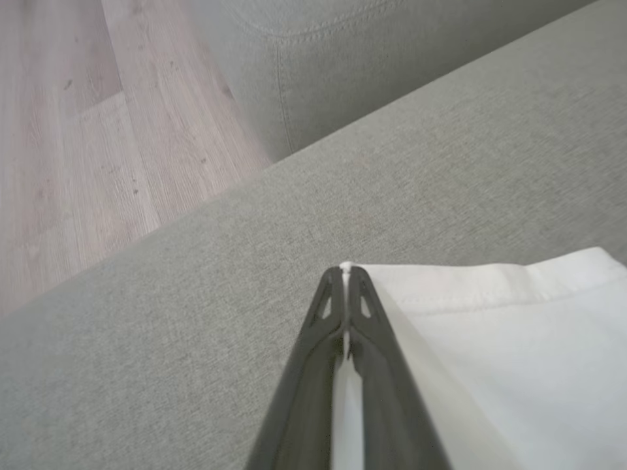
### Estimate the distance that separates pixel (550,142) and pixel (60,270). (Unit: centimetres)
84.9 cm.

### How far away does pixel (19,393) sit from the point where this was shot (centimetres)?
18.6 cm.

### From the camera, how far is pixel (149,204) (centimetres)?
71.0 cm.

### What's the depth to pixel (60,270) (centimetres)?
69.3 cm.

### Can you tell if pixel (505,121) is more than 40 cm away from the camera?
No.

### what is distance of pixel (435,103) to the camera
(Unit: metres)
0.207 m.

